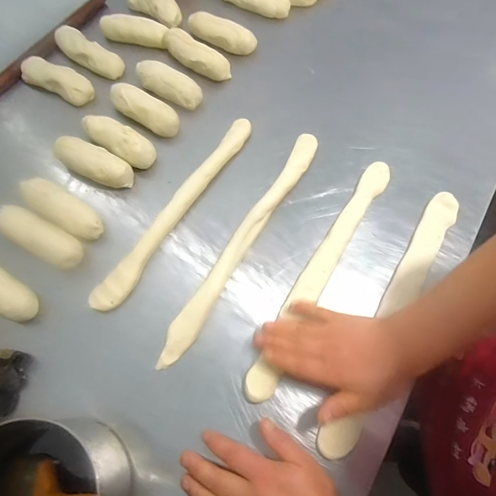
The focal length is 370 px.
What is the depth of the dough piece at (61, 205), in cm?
50.3
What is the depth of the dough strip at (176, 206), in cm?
51.7
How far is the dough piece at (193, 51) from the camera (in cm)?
63.0
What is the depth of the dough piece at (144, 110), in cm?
58.0
